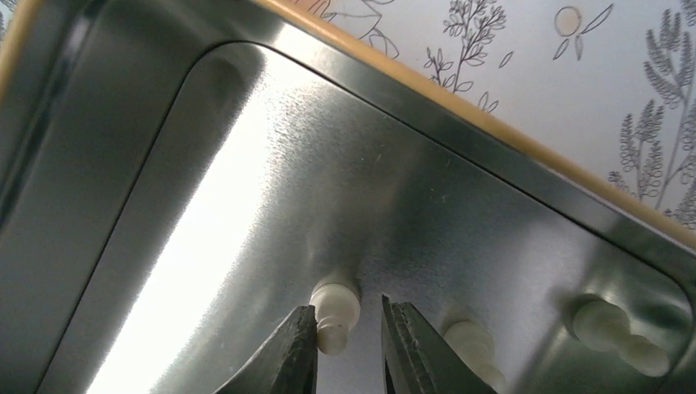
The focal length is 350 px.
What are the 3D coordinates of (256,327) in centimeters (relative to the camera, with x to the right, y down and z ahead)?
(-3.0, 4.2, 11.5)

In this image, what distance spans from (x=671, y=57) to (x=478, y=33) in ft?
0.20

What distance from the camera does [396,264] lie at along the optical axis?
111 mm

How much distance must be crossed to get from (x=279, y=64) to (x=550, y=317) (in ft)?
0.38

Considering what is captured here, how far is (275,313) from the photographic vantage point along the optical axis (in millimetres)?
114

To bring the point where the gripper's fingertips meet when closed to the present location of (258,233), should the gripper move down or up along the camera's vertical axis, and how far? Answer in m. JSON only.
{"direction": "up", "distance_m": 0.023}

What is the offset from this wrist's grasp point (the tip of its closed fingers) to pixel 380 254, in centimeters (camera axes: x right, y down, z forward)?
(0.8, -1.7, 1.6)

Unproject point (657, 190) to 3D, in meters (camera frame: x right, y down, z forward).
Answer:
(0.099, -0.003, 0.112)

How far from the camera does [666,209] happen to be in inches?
4.45

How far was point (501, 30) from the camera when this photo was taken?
0.350 ft

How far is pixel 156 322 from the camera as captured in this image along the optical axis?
0.375 ft

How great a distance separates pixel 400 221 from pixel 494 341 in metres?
0.05

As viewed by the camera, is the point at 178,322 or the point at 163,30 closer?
the point at 163,30

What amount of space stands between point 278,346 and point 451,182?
0.07m

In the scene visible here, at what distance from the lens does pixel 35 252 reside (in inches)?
3.98

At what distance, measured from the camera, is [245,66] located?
0.337 feet

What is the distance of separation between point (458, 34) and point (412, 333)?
88 mm

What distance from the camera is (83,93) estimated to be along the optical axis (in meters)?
0.09

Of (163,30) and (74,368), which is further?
(74,368)

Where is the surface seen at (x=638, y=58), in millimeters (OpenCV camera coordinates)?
(89, -44, 108)

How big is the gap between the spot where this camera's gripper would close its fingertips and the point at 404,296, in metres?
0.02

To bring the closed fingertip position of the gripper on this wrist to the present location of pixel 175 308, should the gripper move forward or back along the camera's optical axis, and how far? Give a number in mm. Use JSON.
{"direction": "forward", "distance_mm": 18}

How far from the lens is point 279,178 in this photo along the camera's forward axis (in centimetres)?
10.8

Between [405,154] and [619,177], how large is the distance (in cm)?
7.0
